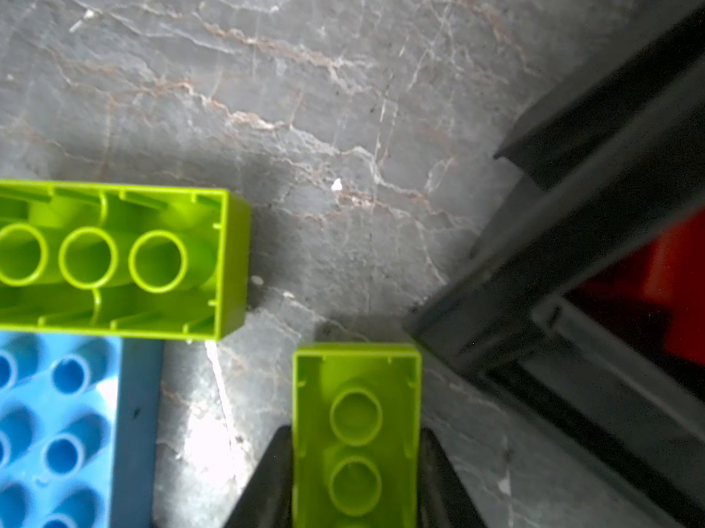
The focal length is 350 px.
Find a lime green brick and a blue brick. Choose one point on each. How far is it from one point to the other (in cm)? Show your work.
Lime green brick: pixel (357, 384), depth ≈ 8.4 cm
Blue brick: pixel (61, 450), depth ≈ 7.8 cm
Gap across the image ≈ 6.8 cm
Depth gap = 8.4 - 7.8 = 0.6 cm
Distance = √(gap across the image² + depth gap²) = √(6.8² + 0.6²) = 6.8 cm
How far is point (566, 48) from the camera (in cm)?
10.3
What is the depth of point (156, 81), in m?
0.102
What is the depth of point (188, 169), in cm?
10.1
